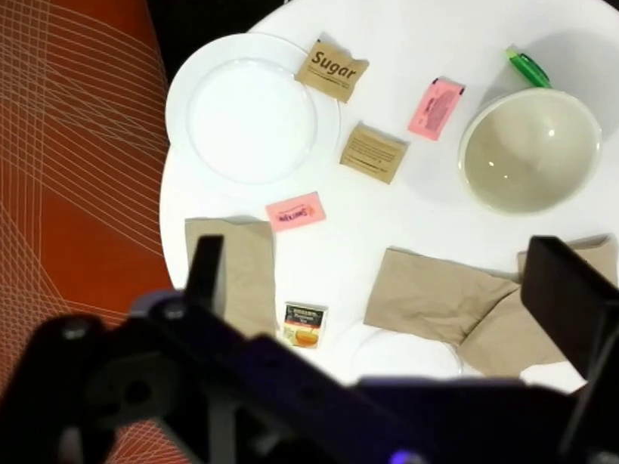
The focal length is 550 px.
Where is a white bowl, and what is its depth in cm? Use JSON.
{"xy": [530, 154], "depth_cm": 58.8}
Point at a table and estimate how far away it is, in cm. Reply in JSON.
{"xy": [423, 17], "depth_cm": 53.8}
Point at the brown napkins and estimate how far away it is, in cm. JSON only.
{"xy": [439, 293], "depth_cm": 67.2}
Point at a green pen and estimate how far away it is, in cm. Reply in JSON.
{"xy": [530, 68], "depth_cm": 54.8}
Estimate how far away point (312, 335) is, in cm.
71.2
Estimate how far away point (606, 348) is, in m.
0.096
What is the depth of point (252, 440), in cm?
10.3
